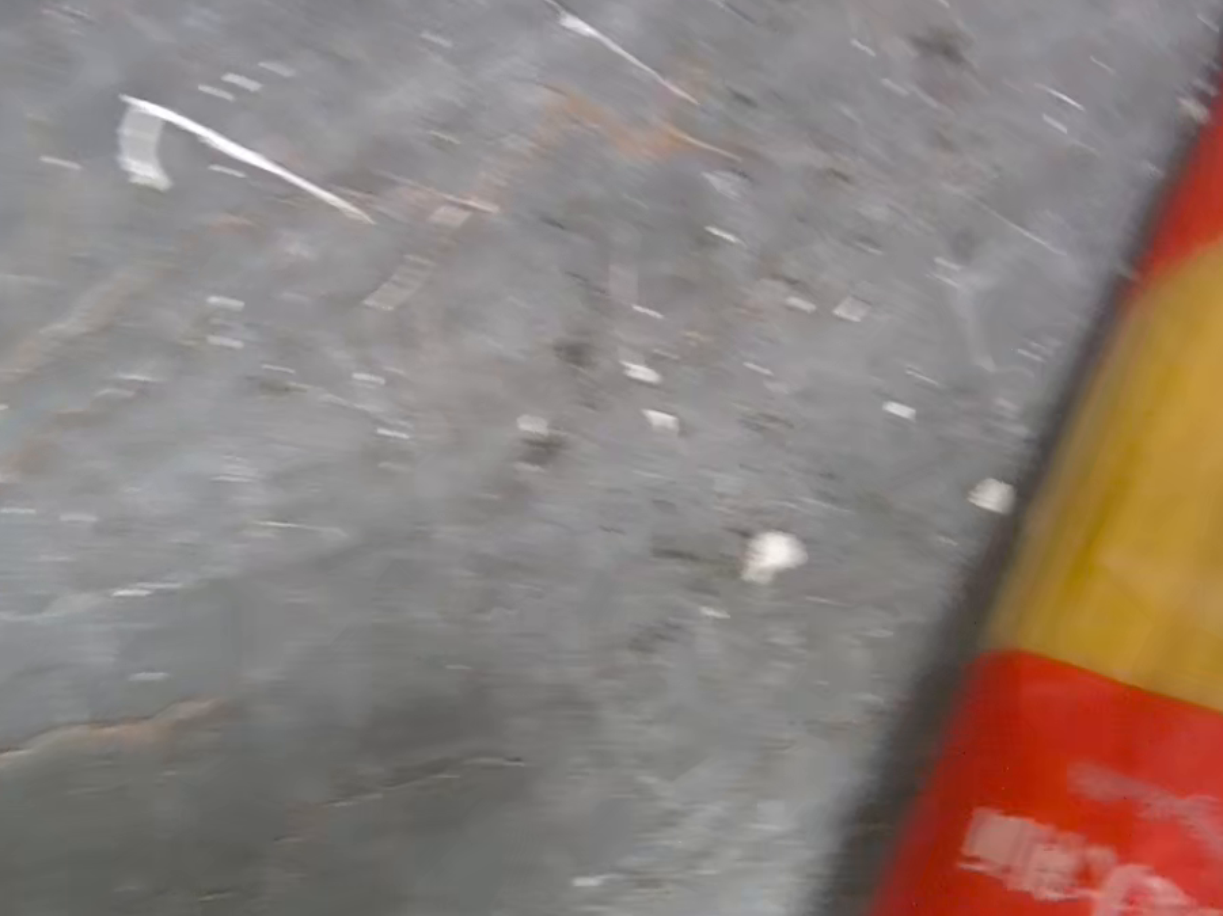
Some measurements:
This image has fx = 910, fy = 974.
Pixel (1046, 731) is 24 mm above the floor.
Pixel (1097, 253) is 0 mm above the floor.
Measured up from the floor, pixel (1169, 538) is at 21 mm.
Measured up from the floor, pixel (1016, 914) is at 29 mm.
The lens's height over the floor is 200 mm.
